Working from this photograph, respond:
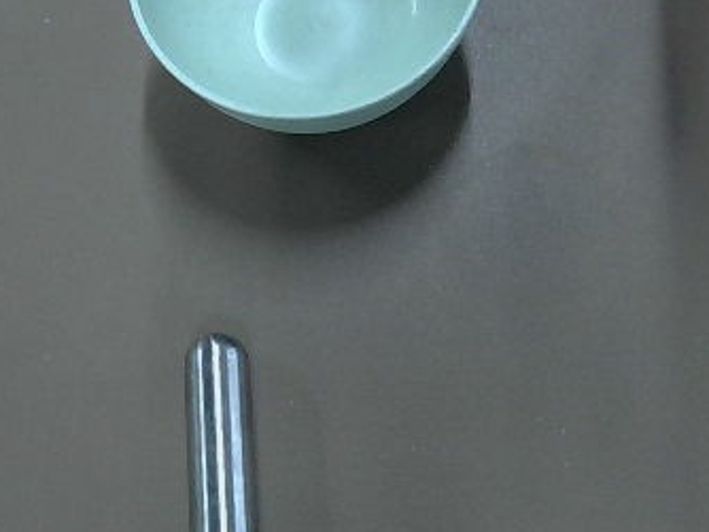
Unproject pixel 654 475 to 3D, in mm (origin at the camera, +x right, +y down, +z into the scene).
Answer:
(109, 76, 358)

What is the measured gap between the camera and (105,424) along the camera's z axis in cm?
37.7

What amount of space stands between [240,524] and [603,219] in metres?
0.180

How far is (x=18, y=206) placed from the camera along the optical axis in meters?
0.405

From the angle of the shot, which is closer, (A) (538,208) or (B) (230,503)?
(B) (230,503)

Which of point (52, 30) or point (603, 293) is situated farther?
point (52, 30)

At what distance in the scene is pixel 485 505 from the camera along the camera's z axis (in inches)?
14.13

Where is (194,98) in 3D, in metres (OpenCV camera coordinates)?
(-0.068, -0.071, 0.412)

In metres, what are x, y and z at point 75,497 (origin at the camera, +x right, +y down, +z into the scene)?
(-0.106, 0.088, 0.371)

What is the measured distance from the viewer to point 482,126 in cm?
39.9

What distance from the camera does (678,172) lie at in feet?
1.272

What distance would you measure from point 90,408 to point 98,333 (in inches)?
1.16

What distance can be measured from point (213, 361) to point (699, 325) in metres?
0.182

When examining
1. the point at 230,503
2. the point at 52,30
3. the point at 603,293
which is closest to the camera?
the point at 230,503

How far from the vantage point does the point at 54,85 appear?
418mm

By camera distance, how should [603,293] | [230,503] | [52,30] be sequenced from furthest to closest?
[52,30] > [603,293] > [230,503]

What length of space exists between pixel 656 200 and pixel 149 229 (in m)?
0.202

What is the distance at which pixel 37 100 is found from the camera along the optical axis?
417mm

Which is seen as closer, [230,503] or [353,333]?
[230,503]

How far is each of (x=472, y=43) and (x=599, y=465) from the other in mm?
177

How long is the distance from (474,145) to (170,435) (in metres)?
0.166

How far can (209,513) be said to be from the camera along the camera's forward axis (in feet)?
1.141

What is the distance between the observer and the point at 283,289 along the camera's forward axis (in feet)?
1.269
